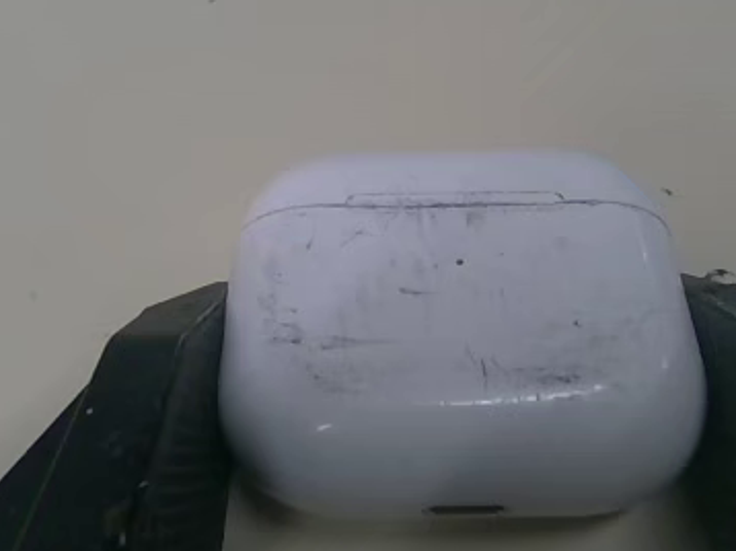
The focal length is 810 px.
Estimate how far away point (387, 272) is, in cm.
8.3
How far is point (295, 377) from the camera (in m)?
0.078
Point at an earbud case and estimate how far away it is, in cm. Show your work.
Pixel: (461, 340)
Opposite edges: (225, 341), (694, 331)
Size in pixels = √((694 - 225)² + (341 - 331)²) = 469 px
Physical size ≈ 4.8 cm
Distance = focal length · physical size / size in pixels = 810 · 4.8 / 469 = 8.3 cm
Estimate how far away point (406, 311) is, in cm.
8.1
